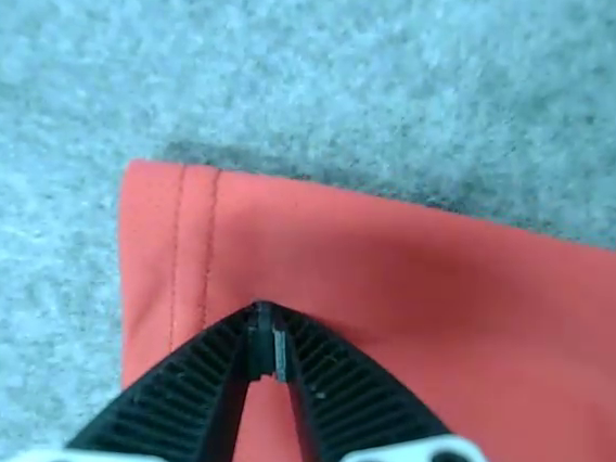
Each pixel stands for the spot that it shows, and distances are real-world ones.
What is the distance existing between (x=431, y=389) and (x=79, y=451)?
0.089 meters

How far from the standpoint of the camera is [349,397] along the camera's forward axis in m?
0.093

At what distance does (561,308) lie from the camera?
0.126m

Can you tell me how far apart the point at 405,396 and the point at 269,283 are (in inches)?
1.76

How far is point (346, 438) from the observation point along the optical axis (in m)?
0.084

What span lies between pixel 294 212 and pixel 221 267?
0.023 meters

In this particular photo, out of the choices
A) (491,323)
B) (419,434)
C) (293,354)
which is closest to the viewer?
(419,434)

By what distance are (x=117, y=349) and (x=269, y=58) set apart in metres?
0.085

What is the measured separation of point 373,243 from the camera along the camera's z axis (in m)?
0.120

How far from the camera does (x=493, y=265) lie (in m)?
0.122

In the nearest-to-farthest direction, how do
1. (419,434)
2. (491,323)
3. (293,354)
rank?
(419,434) < (293,354) < (491,323)

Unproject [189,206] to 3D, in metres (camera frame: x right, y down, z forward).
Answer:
(-0.027, -0.006, 0.113)

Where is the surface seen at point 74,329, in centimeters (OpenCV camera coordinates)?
(-6.1, 2.6, 12.9)

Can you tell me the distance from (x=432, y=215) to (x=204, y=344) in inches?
2.37

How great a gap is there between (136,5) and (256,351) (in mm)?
79

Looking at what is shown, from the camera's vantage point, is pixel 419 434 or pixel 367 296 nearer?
pixel 419 434

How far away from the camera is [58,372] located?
0.440 feet

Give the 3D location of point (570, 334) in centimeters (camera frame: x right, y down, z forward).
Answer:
(6.7, 2.6, 12.9)

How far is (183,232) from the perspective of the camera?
115 mm

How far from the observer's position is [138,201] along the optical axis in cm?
11.3

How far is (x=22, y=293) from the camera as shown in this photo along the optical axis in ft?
0.403

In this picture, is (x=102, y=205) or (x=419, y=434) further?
(x=102, y=205)
